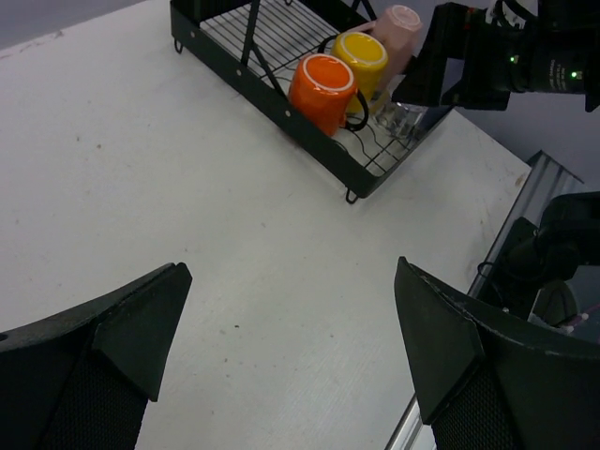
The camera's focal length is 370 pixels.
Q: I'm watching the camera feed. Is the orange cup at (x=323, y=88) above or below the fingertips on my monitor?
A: Above.
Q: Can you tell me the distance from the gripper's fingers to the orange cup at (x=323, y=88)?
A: 37.0cm.
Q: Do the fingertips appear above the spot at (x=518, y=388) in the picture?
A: Yes.
